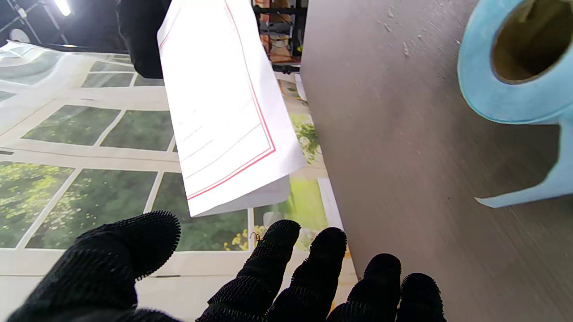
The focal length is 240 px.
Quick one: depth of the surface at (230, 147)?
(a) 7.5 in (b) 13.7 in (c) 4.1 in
a
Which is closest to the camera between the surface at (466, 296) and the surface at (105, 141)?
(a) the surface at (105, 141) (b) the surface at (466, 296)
b
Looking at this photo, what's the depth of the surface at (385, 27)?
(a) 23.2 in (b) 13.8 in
b
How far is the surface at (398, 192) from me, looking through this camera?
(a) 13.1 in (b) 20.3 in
a
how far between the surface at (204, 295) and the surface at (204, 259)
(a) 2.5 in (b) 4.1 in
a
